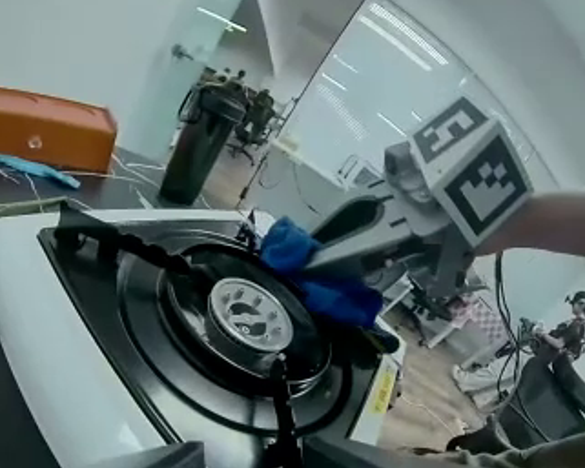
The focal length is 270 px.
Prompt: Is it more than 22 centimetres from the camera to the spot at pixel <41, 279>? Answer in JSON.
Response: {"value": false}

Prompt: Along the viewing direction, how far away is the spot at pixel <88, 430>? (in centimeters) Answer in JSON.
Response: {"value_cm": 6.8}

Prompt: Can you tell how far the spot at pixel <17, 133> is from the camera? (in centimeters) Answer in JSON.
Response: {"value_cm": 28.4}

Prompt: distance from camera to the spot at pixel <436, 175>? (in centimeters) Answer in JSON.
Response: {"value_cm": 17.6}

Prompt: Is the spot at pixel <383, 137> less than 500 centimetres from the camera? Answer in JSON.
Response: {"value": true}

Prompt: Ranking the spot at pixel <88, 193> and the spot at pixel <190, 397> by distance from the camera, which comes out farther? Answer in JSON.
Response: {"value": "spot at pixel <88, 193>"}

